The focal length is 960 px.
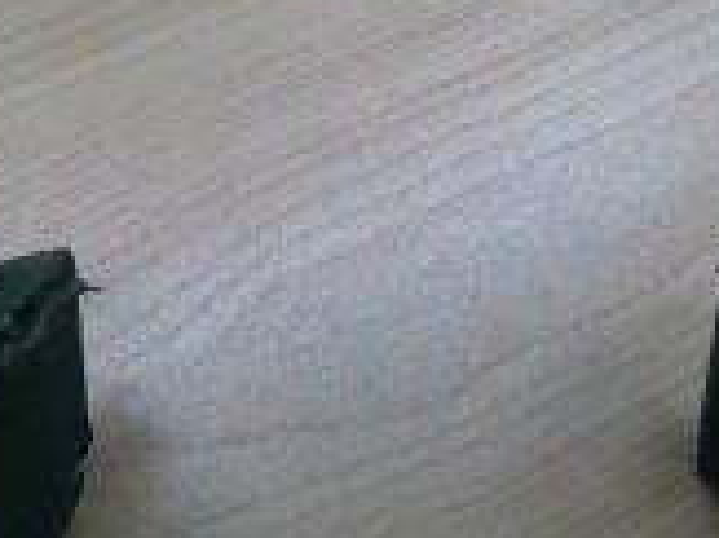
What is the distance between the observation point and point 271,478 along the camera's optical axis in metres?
0.103

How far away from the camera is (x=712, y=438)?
0.343 ft

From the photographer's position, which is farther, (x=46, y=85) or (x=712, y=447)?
(x=46, y=85)

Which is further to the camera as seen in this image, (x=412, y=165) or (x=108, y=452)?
(x=412, y=165)

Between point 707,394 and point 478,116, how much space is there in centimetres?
4.8

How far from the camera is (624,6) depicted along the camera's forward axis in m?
0.140

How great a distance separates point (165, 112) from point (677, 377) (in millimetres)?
72

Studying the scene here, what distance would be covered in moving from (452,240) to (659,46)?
45 mm

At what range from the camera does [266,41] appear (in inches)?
5.23

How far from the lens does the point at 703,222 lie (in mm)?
123

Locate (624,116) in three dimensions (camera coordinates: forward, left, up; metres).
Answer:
(0.130, -0.035, 0.020)

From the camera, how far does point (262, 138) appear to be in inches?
4.91

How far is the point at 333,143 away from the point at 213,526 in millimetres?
52

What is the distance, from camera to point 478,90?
0.131m

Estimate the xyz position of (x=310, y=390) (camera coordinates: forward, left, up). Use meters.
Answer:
(0.108, 0.006, -0.014)

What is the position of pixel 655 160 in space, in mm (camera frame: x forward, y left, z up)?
(127, -38, 14)

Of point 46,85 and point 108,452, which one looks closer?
point 108,452

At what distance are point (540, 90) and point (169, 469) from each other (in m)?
0.071

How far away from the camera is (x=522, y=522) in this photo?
10.2 centimetres

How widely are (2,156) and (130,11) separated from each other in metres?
0.029

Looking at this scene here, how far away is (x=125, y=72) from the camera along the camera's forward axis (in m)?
0.129
